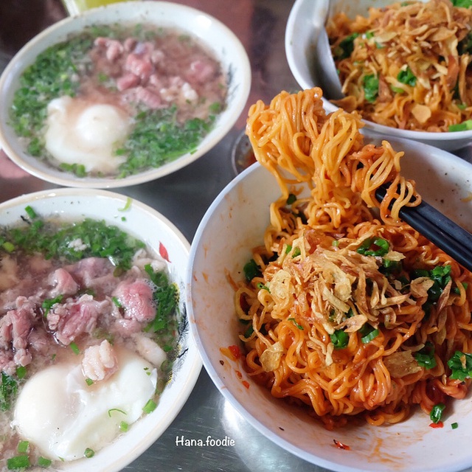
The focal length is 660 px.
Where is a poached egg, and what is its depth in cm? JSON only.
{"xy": [82, 405], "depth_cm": 37.8}
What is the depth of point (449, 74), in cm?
43.6
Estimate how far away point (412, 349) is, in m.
0.344
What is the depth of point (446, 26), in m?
0.439
